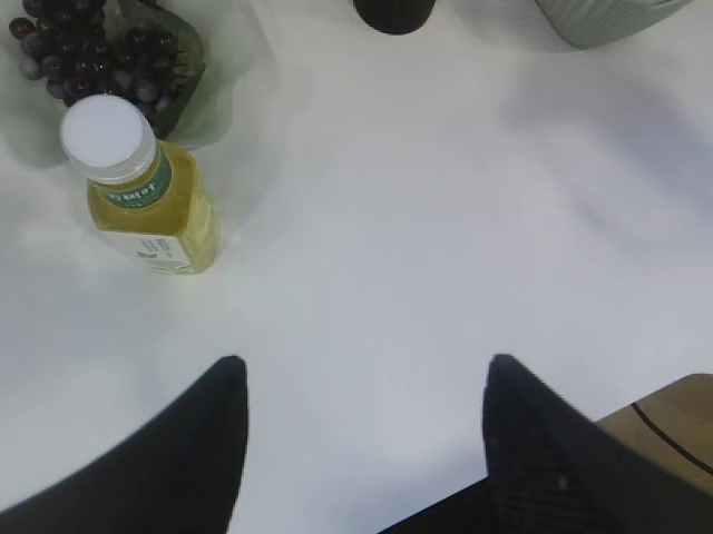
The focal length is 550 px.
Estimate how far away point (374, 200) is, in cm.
49.2
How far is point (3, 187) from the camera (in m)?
0.451
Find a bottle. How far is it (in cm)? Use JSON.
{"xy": [149, 203], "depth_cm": 31.2}
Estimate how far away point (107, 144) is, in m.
0.261
